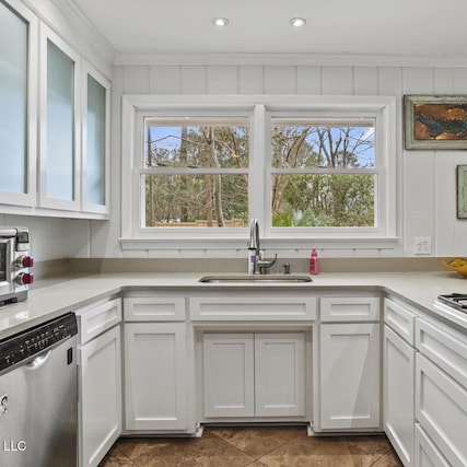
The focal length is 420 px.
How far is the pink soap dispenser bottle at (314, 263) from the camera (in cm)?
267.6
